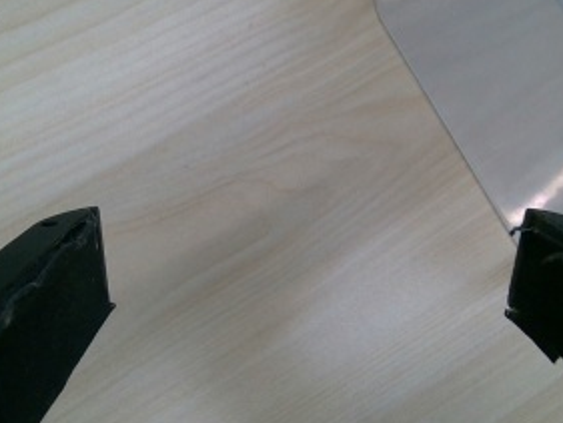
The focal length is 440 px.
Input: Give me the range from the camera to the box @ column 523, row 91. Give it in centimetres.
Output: Somewhere near 21 cm.
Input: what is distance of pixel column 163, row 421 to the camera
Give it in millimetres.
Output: The camera is 184 mm from pixel column 163, row 421.
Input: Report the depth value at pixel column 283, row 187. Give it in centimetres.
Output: Somewhere near 20 cm.
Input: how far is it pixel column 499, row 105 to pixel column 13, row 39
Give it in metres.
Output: About 0.23 m, straight-line.
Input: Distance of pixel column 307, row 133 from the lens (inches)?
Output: Approximately 8 in.
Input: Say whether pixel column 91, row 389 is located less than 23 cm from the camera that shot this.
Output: yes
